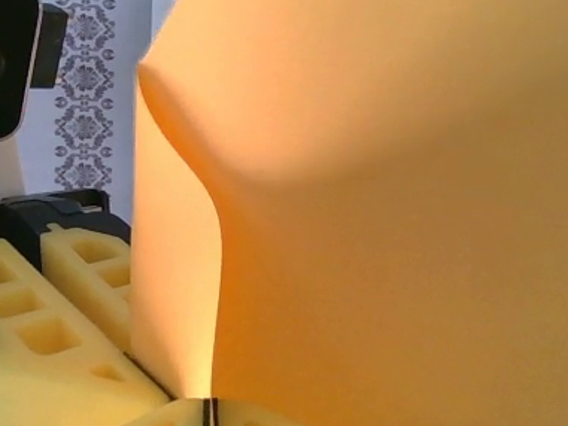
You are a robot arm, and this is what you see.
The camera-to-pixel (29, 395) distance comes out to 9.8 cm.
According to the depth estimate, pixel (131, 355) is 11.1 cm from the camera.
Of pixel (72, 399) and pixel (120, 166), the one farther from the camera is pixel (120, 166).
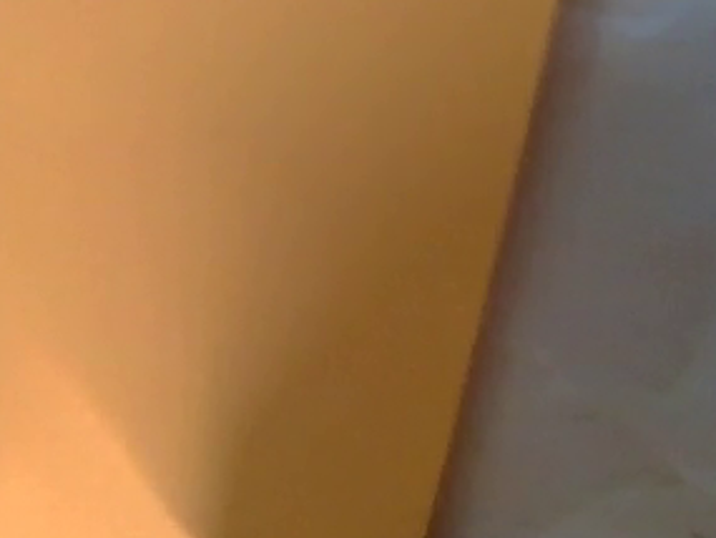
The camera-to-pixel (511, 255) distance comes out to 8.4 cm.
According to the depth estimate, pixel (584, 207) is 8.0 cm from the camera.
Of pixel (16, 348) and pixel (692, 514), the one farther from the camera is pixel (16, 348).
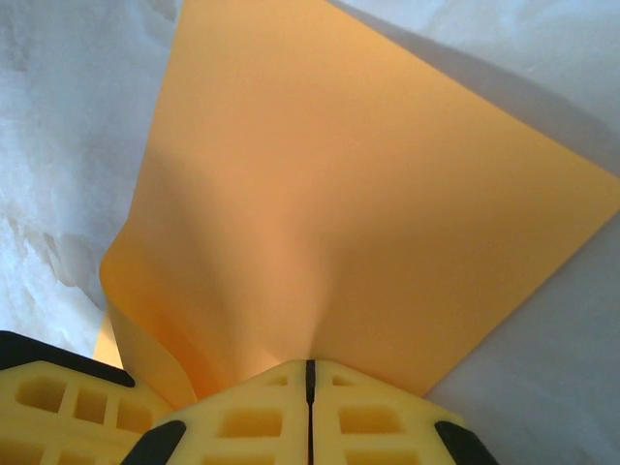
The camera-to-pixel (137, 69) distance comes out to 10.8 cm.
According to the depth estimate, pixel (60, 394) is 9.8 cm from the camera.
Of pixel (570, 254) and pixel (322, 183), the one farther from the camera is pixel (322, 183).
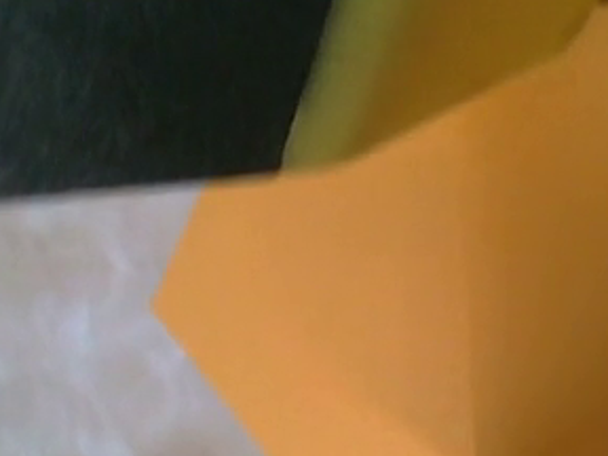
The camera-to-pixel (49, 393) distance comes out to 18.0 cm.
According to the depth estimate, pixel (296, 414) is 12.8 cm from the camera.
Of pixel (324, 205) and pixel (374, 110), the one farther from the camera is pixel (324, 205).
